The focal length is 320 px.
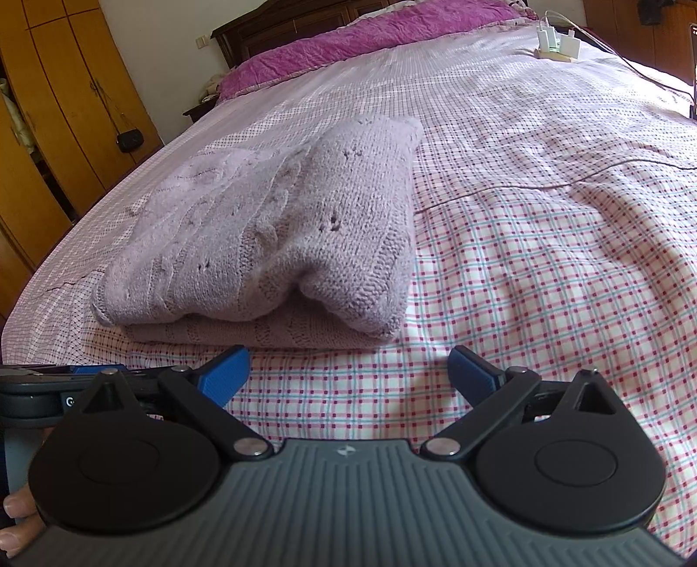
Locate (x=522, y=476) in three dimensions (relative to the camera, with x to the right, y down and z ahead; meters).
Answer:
(0.031, 0.036, 0.044)

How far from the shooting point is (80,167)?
1576 mm

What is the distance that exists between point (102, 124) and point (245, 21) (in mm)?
1301

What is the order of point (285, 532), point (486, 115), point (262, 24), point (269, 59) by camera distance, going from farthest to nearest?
1. point (262, 24)
2. point (269, 59)
3. point (486, 115)
4. point (285, 532)

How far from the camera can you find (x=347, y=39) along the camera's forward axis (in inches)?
51.62

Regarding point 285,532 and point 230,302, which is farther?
point 230,302

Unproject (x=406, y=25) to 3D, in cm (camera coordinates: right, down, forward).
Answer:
(29.0, -125.6, 128.0)

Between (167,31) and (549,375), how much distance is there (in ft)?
9.50

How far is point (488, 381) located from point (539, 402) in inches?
0.76

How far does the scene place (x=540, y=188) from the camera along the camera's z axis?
23.3 cm

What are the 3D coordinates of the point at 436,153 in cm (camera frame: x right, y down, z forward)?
(9.3, -12.8, 32.1)

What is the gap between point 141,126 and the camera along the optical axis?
6.989 feet

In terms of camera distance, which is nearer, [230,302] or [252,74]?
[230,302]

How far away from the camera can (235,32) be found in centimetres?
173.4

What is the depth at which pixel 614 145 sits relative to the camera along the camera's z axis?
255 millimetres

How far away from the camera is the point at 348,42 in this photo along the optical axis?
4.287 feet

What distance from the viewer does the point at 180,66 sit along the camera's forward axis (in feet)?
6.31

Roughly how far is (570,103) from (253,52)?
7.178ft

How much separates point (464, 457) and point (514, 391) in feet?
0.11

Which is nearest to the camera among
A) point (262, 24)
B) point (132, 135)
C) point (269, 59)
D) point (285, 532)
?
point (285, 532)

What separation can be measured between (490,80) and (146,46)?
2.71 m

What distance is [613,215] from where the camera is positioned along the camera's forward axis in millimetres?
184

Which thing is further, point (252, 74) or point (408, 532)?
point (252, 74)
